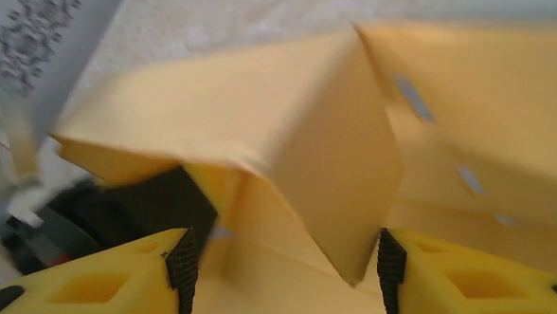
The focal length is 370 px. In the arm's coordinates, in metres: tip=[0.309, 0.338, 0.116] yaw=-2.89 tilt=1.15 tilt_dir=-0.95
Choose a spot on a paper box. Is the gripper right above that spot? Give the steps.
Paper box: at (297, 135)
Spot straight below the gripper: (430, 286)
Offset right in the image ≈ 0.024 m (measured in the arm's xy plane; from this camera angle, the point appears left of the landing spot)
Offset up in the image ≈ 0.012 m
Image right, in the arm's axes = (cos(yaw), sin(yaw)) = (cos(-2.89), sin(-2.89)) = (-0.969, -0.249)
Image up, in the arm's axes = (-sin(yaw), cos(yaw)) = (0.249, -0.969)
Move = offset right * image right + offset up * image up = 0.024 * (-0.969, -0.249) + 0.012 * (0.249, -0.969) = (-0.020, -0.018) m
Goal = tip + move = (0.309, 0.338) + (-0.020, -0.018) = (0.289, 0.320) m
Distance to move = sqrt((-0.020)^2 + (-0.018)^2) = 0.027 m
Lined up (within 0.02 m)? 0.027 >= 0.02, so no
